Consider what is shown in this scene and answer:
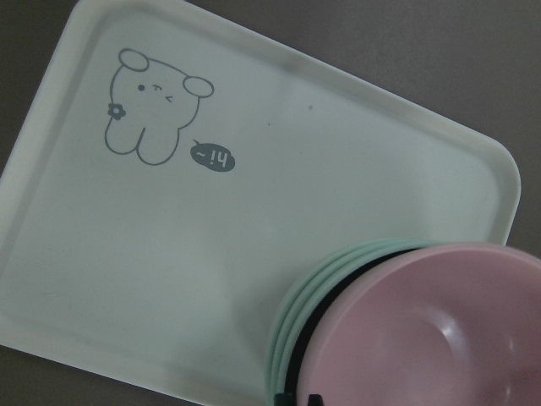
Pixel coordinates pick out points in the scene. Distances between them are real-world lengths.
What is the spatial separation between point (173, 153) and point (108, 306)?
0.100 m

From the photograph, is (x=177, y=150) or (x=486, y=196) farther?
(x=486, y=196)

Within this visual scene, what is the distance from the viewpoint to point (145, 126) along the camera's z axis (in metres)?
0.240

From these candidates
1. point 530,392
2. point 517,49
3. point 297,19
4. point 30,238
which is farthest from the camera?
point 517,49

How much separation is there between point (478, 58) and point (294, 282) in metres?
0.205

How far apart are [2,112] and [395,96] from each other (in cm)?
24.1

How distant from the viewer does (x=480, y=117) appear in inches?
11.00

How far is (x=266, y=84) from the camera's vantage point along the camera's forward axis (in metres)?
0.252

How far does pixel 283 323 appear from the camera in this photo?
0.223 metres

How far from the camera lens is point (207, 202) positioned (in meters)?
0.245

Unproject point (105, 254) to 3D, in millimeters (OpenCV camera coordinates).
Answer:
(-99, 29, 235)

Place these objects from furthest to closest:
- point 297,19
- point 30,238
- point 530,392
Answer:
point 297,19 → point 30,238 → point 530,392

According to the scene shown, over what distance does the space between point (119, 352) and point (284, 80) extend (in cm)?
19.6

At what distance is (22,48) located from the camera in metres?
0.229

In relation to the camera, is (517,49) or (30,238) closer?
(30,238)

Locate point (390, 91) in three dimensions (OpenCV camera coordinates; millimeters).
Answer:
(82, -77, 268)

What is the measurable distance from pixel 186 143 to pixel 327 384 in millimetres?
159

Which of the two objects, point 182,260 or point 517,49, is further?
point 517,49

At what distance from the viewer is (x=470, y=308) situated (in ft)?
0.680

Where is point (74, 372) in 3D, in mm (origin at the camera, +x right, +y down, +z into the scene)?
(-116, 99, 231)

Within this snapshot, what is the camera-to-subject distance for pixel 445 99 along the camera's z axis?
0.275 m

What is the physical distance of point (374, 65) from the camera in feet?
0.874

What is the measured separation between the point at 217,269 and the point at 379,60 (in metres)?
0.176
